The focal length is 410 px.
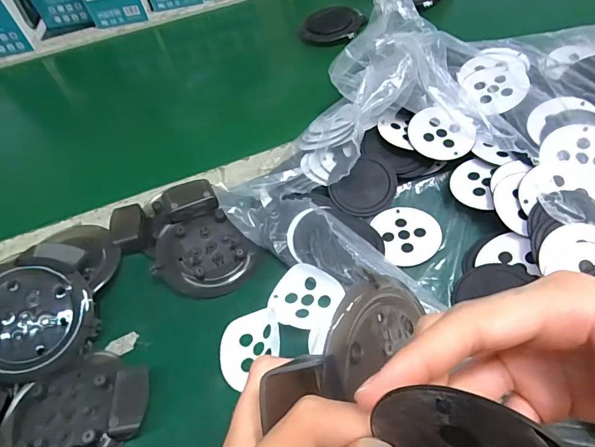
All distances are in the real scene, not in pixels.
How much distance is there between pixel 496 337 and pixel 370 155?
27.5cm

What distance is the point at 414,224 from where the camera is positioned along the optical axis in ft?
1.158

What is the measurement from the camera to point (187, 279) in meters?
0.344

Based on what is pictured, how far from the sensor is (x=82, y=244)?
0.378 metres

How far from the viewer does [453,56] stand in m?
0.416

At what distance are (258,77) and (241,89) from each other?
0.044 meters

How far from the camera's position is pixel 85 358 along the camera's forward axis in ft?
1.043

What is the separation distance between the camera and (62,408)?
29.8cm

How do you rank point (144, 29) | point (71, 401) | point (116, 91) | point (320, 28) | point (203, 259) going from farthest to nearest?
point (116, 91), point (144, 29), point (320, 28), point (203, 259), point (71, 401)

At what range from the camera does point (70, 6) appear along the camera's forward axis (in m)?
0.707

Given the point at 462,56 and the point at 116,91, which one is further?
the point at 116,91

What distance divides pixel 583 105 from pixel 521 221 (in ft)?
0.426

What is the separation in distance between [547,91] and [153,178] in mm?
814

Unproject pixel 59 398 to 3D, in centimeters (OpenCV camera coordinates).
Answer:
(-16.7, 12.3, 30.2)

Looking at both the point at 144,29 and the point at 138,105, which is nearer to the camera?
the point at 144,29

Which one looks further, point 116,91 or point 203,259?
point 116,91

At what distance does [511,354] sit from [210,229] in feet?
0.887

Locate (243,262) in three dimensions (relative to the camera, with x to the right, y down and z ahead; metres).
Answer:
(-0.046, 0.034, 0.355)

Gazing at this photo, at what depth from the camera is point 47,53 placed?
67.4 cm

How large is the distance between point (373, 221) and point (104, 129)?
26.62 inches

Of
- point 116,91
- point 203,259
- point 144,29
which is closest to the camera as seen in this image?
point 203,259

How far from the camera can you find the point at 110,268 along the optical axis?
1.201 feet

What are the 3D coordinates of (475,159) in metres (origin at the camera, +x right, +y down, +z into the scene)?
(0.165, -0.059, 0.367)
